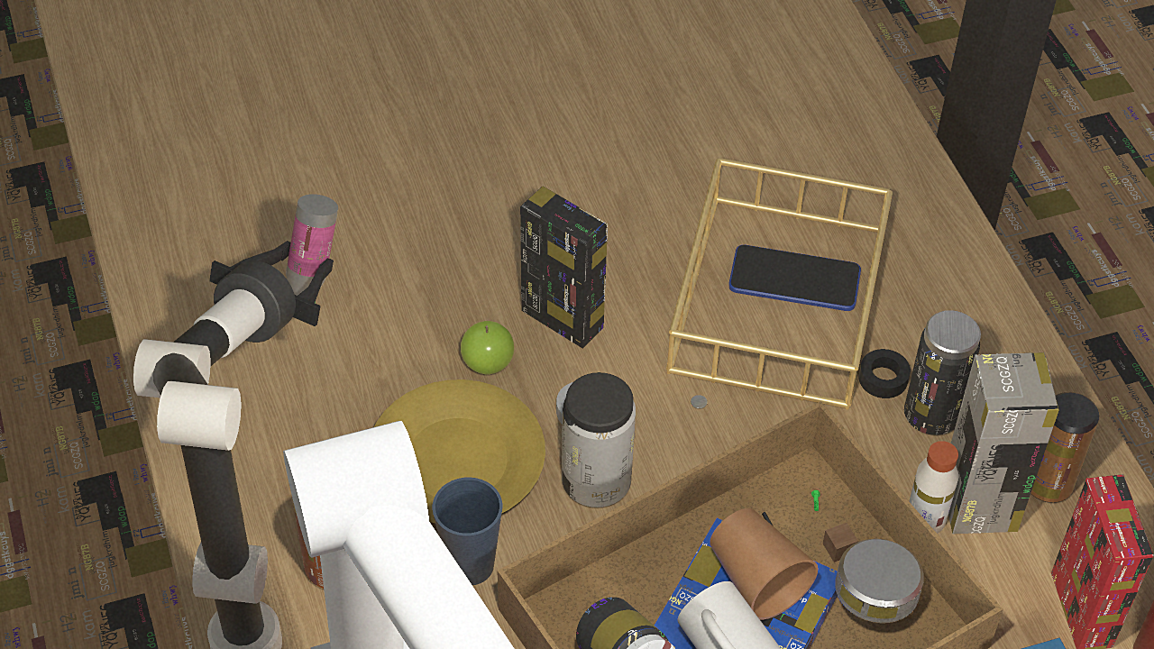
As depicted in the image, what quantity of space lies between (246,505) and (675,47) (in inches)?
33.69

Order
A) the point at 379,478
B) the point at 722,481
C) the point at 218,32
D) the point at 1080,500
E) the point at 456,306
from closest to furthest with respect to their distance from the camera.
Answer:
the point at 379,478
the point at 1080,500
the point at 722,481
the point at 456,306
the point at 218,32

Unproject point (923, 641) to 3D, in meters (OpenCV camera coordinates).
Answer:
(0.351, 0.321, 2.028)

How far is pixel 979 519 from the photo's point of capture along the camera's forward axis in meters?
2.093

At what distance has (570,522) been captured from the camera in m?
2.116

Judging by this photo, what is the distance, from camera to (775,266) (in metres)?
2.333

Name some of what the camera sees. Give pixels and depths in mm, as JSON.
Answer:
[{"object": "box", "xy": [1101, 562], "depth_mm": 1930}, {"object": "cup", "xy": [762, 562], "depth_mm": 1957}]

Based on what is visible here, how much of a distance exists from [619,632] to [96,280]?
6.231ft

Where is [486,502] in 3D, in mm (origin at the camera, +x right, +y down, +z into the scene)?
(-92, 181, 2031)

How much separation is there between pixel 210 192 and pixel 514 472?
0.555 m

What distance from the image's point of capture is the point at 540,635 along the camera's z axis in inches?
76.82

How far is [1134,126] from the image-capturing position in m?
3.831

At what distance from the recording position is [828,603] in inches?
79.59

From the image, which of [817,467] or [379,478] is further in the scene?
[817,467]

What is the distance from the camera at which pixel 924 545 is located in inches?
80.62

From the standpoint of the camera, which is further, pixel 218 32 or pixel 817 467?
pixel 218 32

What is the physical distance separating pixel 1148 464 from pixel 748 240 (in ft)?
4.152

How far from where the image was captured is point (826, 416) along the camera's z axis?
83.46 inches
